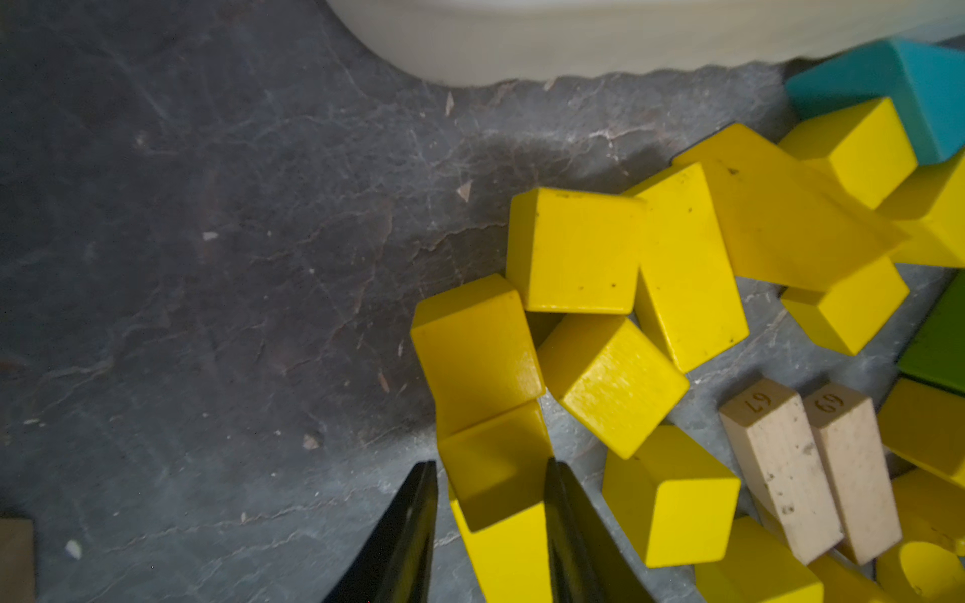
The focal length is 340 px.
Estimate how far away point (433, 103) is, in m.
0.102
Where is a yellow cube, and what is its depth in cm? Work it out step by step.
Position in the image: (671, 493)
Endpoints: (623, 530), (727, 469)
Apparent size = sqrt((727 - 623)^2 + (530 - 469)^2) = 121 px
Real size: about 4.0 cm
Distance from the camera = focal length * real size / apparent size = 340 * 4.0 / 121 = 11.2 cm
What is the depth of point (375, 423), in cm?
11.4
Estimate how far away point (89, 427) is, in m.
0.101
